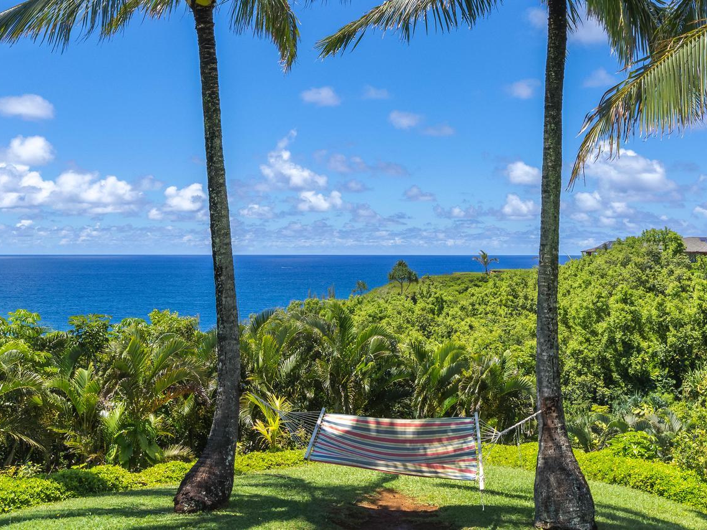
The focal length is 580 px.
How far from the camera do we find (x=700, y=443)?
9104mm

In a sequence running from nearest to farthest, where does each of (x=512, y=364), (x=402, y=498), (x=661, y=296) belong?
(x=402, y=498) → (x=512, y=364) → (x=661, y=296)

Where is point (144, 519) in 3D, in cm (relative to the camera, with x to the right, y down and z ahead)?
(-214, 262, 594)

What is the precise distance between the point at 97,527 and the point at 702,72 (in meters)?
6.56

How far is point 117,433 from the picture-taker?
363 inches

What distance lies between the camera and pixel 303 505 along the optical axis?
6966 millimetres

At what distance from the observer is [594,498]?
7.79 m

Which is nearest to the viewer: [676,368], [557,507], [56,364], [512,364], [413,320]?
[557,507]

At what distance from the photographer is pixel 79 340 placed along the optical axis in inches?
508

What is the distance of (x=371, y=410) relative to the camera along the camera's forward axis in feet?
42.6

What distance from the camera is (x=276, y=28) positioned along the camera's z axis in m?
8.09

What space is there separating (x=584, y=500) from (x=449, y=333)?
886 inches

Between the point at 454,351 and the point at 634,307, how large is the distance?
1021 cm

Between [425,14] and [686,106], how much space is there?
3445 millimetres

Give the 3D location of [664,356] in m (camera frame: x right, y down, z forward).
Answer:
(10.14, 3.00, 18.64)

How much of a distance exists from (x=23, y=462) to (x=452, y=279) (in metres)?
62.7

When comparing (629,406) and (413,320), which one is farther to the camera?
(413,320)

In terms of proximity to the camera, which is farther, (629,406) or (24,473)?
(629,406)

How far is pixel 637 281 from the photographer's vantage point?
2825 centimetres

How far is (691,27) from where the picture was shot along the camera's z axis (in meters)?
5.98

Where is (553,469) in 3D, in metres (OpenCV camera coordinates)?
(2.05, 2.10, 5.88)

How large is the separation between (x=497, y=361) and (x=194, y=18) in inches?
370

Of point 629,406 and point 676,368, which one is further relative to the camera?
point 676,368
